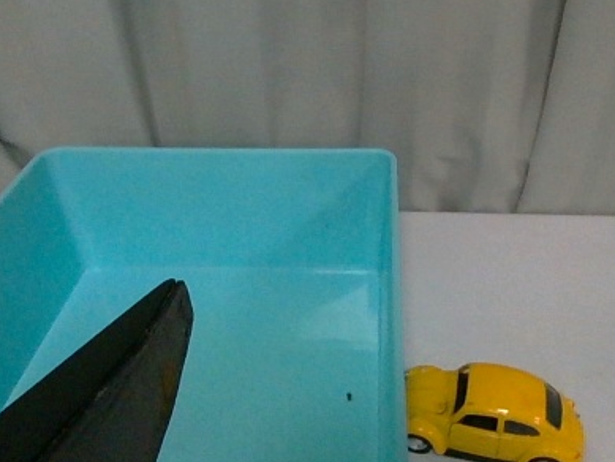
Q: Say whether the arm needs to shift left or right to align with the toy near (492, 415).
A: right
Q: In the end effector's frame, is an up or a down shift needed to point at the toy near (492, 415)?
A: down
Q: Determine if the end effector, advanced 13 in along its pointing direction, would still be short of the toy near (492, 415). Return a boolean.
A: false
